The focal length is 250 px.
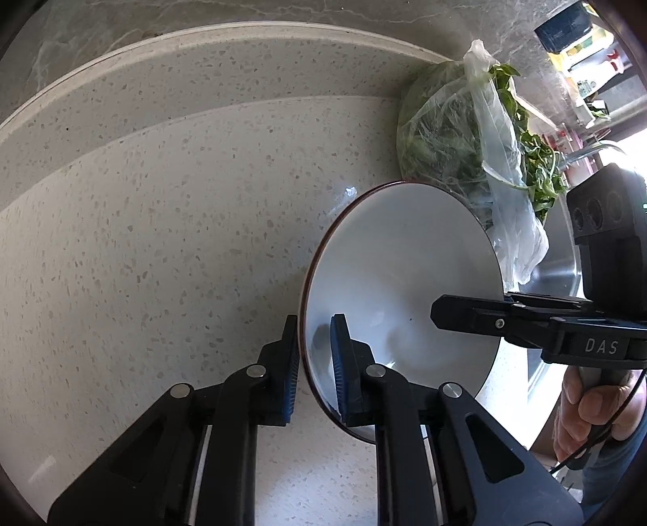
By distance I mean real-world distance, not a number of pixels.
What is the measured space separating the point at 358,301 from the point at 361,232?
37mm

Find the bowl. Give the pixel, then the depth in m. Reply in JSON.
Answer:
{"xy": [404, 275], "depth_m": 0.143}

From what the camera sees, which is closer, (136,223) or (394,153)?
(136,223)

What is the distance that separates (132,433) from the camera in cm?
4.4

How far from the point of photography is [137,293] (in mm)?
130

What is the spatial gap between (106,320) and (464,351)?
0.234 meters

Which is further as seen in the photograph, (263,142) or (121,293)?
(263,142)

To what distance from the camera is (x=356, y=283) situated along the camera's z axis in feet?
0.428

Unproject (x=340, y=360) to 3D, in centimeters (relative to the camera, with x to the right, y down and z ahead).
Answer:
(0.9, 3.2, 8.3)

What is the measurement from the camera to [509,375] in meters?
0.237

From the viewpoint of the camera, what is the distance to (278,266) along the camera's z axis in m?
0.163

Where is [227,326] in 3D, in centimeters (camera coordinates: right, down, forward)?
(-5.5, 3.6, 14.7)

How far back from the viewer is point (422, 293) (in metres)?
0.147

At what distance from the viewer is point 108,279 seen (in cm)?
12.3

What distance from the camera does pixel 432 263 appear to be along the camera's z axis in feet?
0.473

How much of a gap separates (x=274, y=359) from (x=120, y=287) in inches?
4.74

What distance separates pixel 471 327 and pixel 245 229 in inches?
6.17
